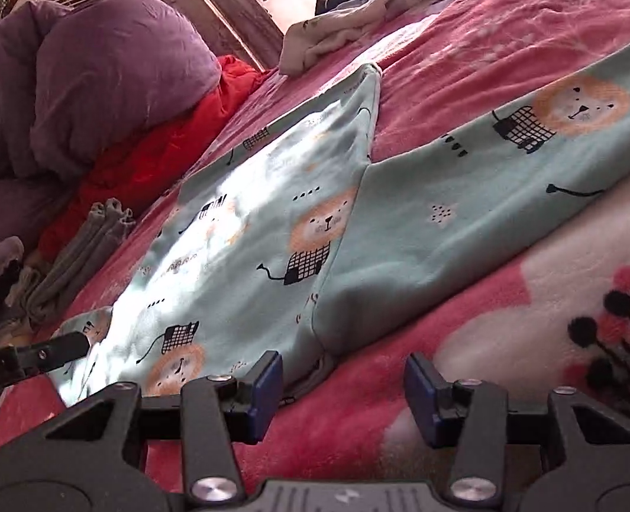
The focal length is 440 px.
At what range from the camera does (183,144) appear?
0.847 metres

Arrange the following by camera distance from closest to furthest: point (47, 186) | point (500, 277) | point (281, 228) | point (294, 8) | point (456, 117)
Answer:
point (500, 277)
point (456, 117)
point (281, 228)
point (47, 186)
point (294, 8)

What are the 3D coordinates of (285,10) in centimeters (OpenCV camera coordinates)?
(-26.4, -198.2, 317.4)

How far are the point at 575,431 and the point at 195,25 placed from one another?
244.2 cm

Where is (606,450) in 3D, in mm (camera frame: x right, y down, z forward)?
(48, 33, 56)

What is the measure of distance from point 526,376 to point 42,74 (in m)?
0.995

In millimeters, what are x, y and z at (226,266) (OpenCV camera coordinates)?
(-70, 8, 344)

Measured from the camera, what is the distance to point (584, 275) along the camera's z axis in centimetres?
13.6

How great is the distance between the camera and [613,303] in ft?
0.395

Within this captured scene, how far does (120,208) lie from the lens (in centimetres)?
78.5

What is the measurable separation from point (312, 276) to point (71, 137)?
30.52 inches

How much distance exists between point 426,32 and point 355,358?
1.357 feet

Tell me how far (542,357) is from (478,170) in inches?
4.75

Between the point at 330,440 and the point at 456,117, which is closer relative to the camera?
the point at 330,440

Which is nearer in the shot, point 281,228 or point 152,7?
point 281,228

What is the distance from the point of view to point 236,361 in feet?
0.809

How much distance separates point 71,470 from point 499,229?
6.75 inches

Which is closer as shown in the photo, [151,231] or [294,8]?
[151,231]

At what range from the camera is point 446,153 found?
24.1 cm

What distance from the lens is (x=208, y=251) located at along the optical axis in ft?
1.285

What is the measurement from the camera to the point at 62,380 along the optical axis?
421 mm

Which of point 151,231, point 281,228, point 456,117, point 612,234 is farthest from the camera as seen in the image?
point 151,231

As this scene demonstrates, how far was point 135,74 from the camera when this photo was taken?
0.772 metres
